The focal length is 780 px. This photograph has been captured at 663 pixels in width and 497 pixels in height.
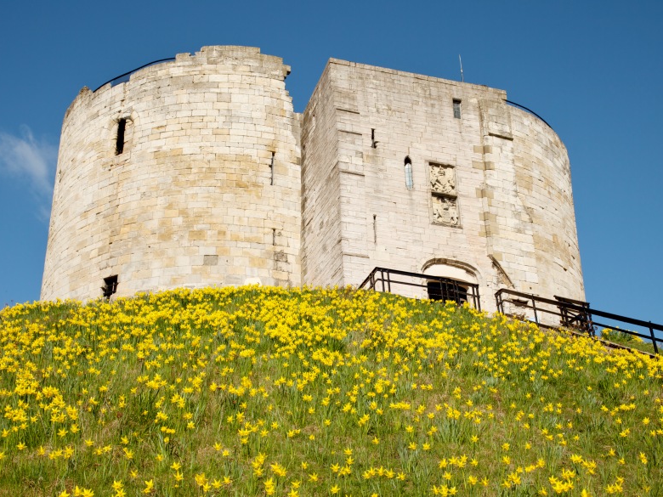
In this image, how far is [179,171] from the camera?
20916 millimetres

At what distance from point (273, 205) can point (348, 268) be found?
3.97m

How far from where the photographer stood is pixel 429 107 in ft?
70.9

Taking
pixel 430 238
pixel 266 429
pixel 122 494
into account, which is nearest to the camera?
pixel 122 494

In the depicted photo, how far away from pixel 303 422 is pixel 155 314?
464 centimetres

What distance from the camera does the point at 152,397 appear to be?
8926 millimetres

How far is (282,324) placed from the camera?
12153 mm

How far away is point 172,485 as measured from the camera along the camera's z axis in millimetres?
7237

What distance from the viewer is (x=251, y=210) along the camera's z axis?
67.9ft

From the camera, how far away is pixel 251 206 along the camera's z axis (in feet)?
68.0

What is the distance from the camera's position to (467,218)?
20205 mm

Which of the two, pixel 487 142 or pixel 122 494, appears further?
pixel 487 142

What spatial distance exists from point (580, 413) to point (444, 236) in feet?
33.2

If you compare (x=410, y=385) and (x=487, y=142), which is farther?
(x=487, y=142)

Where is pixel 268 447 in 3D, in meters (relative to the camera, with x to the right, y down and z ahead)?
(-0.66, 2.08, 8.13)

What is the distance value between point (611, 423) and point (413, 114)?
517 inches

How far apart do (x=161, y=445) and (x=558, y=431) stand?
4659 mm

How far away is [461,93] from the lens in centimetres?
2226

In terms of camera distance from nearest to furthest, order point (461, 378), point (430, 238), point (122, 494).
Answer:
point (122, 494), point (461, 378), point (430, 238)

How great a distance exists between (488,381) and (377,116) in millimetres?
11599

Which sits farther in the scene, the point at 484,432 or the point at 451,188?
the point at 451,188

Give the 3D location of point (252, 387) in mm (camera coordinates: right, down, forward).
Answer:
(-962, 1687, 9383)

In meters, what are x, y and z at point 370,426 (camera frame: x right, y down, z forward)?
(0.44, 2.01, 8.79)
